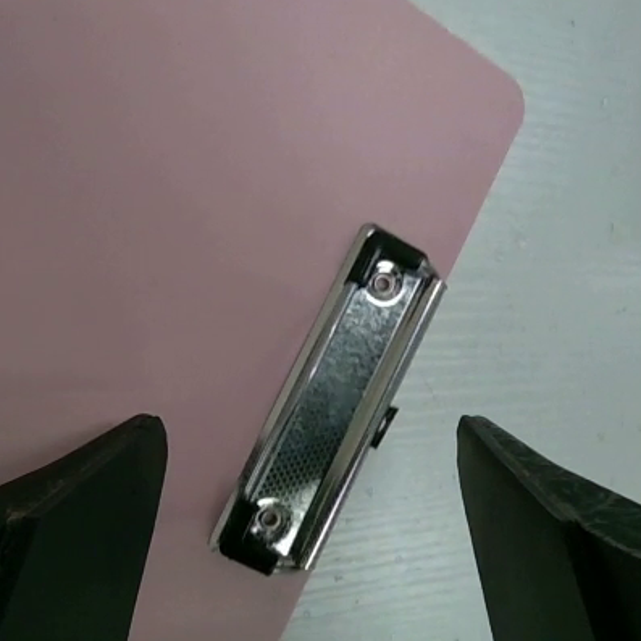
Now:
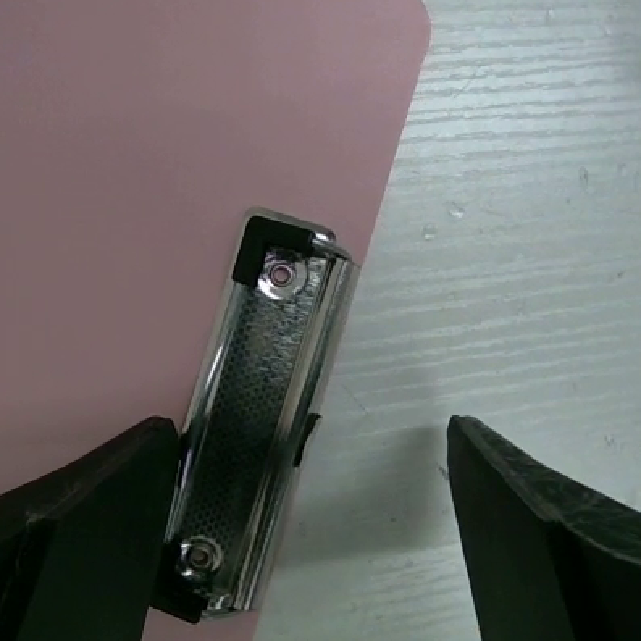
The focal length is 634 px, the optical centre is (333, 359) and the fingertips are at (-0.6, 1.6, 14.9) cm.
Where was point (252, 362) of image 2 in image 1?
[347, 353]
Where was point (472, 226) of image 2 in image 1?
[530, 255]
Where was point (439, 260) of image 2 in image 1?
[505, 278]
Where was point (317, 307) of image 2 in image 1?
[407, 317]
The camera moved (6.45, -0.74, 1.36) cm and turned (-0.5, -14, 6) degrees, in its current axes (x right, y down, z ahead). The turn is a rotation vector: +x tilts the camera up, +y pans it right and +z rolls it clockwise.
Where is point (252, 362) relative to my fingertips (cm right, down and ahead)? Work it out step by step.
Match in image 1: (347, 353)
Lens distortion: small
Corrected for the turn = (347, 353) rotated by (0.5, 14, -6) degrees = (505, 337)
Disparity in x = 505 − 252 = 253 px
Pixels from centre = 505 − 333 = 172 px
Depth = (focal length × move right − pixels from centre × move ahead) / disparity = (634 × 6.45 − 172 × 1.36) / 253 = (4089.3 − 233.92) / 253 = 3855.38 / 253 = 15.2 cm
Right of the camera = (x − centre x) × depth / focal length = (252 − 333) × 15.2 / 634 = -1.9 cm
Down from the camera = (y − centre y) × depth / focal length = (362 − 359) × 15.2 / 634 = 0.1 cm
Offset = (right, down, depth) − fingertips = (-1.9, 0.1, 15.2) − (-0.6, 1.6, 14.9) = (-1.3, -1.5, 0.3) cm
Between the fingers? maybe
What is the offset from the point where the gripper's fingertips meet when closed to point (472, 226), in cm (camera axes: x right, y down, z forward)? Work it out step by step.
Match in image 1: (530, 255)
Lens distortion: small
Corrected for the turn = (530, 255) rotated by (0.5, 14, -6) degrees = (704, 206)
Disparity in x = 704 − 472 = 232 px
Pixels from centre = 704 − 333 = 371 px
Depth = (focal length × move right − pixels from centre × move ahead) / disparity = (634 × 6.45 − 371 × 1.36) / 232 = (4089.3 − 504.56) / 232 = 3584.74 / 232 = 15.5 cm
Right of the camera = (x − centre x) × depth / focal length = (472 − 333) × 15.5 / 634 = 3.4 cm
Down from the camera = (y − centre y) × depth / focal length = (226 − 359) × 15.5 / 634 = -3.3 cm
Offset = (right, down, depth) − fingertips = (3.4, -3.3, 15.5) − (-0.6, 1.6, 14.9) = (4.0, -4.9, 0.6) cm
Between the fingers? no
